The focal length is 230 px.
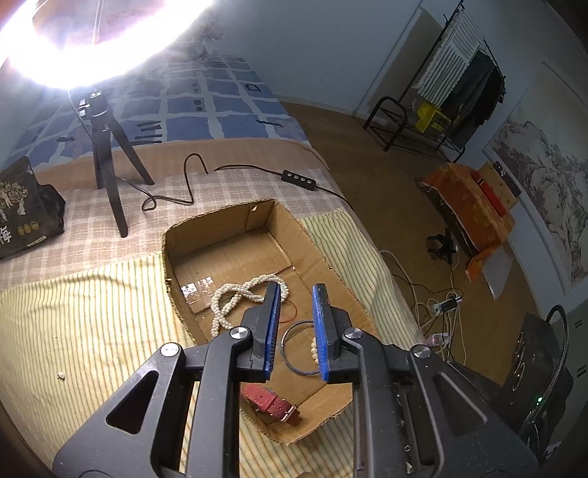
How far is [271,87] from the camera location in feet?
4.668

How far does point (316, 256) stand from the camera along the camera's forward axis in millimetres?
288

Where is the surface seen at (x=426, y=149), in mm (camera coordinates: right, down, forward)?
(1523, -950, 2180)

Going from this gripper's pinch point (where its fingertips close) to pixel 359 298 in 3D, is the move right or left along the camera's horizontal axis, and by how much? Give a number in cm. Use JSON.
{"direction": "right", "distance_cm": 10.2}

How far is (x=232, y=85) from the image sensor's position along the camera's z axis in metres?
0.726

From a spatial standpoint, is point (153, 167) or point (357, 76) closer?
point (153, 167)

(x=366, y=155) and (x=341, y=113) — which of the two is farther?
(x=341, y=113)

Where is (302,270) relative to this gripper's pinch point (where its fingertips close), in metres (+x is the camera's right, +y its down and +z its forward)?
(0.011, 0.020, 0.185)

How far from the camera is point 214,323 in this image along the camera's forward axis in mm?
237

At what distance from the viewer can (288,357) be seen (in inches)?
9.69

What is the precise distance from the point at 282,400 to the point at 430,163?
2.443m

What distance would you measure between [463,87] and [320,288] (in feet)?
7.537

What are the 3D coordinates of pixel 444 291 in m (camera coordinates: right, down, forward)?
(0.746, 0.295, 0.920)

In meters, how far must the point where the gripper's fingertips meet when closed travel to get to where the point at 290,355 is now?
0.166

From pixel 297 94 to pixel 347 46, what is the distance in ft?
1.907

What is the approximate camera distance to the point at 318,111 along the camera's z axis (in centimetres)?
164.6

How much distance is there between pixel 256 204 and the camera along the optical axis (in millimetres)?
298

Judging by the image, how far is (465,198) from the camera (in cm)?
116.6

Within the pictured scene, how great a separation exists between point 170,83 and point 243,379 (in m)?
0.916

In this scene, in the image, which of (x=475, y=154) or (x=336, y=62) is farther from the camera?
(x=475, y=154)

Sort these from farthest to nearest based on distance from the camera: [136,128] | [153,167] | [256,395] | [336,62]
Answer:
[336,62] > [136,128] > [153,167] > [256,395]

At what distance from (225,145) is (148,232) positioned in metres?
0.260

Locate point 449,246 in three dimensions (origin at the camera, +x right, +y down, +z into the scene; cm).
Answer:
(82.8, 8.0, 100.7)

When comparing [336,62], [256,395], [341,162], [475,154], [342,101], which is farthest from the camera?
[475,154]

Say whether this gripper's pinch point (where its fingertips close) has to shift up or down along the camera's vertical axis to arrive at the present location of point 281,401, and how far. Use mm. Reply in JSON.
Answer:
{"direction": "down", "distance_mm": 121}

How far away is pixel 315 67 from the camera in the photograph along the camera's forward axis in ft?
4.520

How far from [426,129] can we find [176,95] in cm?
197.0
